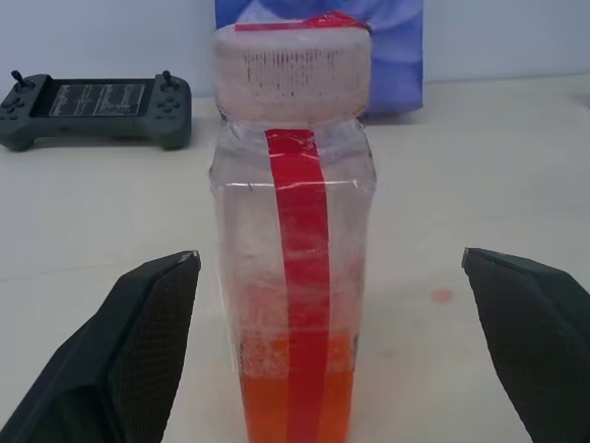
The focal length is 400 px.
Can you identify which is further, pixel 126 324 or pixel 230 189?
pixel 230 189

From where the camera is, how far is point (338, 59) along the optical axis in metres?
0.101

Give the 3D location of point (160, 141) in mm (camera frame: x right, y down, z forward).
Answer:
(-136, -81, 410)

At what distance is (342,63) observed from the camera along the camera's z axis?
101 mm

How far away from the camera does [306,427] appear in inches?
5.86

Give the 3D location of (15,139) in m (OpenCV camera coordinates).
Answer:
(-0.280, -0.082, 0.404)

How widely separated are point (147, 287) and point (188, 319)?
0.023 m

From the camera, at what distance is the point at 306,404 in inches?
5.56

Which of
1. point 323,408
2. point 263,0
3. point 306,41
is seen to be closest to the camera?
point 306,41

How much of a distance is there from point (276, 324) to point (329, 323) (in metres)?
0.016

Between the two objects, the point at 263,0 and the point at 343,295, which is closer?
the point at 343,295

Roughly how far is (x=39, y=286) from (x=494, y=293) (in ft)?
0.850

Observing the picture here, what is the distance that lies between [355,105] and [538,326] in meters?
0.069

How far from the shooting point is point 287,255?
0.110 meters

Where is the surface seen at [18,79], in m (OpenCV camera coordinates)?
(-0.286, -0.147, 0.418)

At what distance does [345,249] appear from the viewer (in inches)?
4.39

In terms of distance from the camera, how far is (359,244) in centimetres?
11.5

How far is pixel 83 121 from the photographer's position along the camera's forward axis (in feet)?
1.333

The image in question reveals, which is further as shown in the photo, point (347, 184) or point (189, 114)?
point (189, 114)

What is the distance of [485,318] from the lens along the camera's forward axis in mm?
93

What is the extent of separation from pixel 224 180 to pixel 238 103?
0.072 feet

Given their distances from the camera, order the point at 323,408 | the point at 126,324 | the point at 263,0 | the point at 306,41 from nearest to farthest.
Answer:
1. the point at 126,324
2. the point at 306,41
3. the point at 323,408
4. the point at 263,0

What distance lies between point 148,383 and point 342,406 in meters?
0.097
